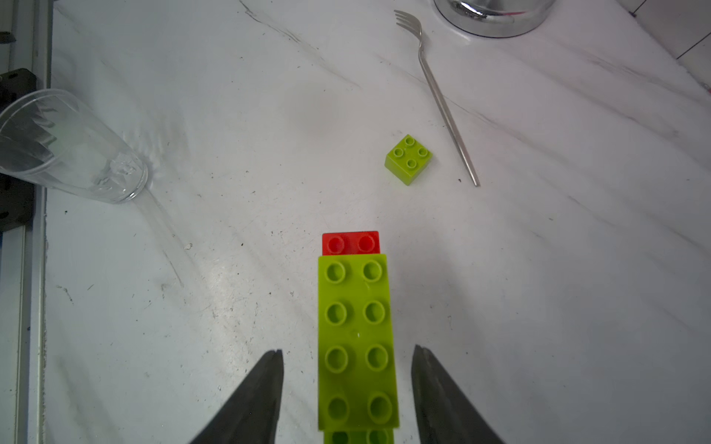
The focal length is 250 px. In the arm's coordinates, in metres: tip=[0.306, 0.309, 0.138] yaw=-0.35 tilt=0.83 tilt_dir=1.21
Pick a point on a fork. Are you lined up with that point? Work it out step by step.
Fork: at (442, 103)
Going straight down, the gripper lands at: (347, 361)
Error right in the image ≈ 0.104 m
Error up in the image ≈ 0.223 m
Image right, in the arm's axes = (cos(yaw), sin(yaw)) = (cos(-0.35), sin(-0.35)) = (0.939, -0.343)
Image up, in the arm's axes = (-sin(yaw), cos(yaw)) = (0.343, 0.939)
Move = error right × image right + error up × image up = 0.104 × (0.939, -0.343) + 0.223 × (0.343, 0.939) = (0.174, 0.174) m
New position = tip + move = (0.306, 0.309) + (0.174, 0.174) = (0.480, 0.483) m
Length of the move = √(0.174² + 0.174²) = 0.246 m
Lined up (within 0.02 m)? 0.246 ≥ 0.02, so no
